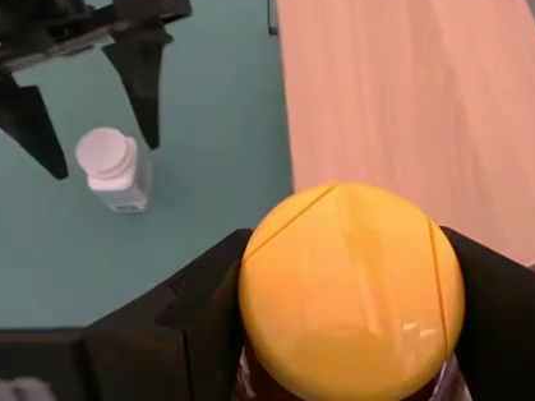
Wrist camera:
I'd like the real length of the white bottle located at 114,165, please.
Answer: 8.2 cm
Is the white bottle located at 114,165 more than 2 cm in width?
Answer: Yep
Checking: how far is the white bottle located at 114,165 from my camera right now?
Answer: 31.8 cm
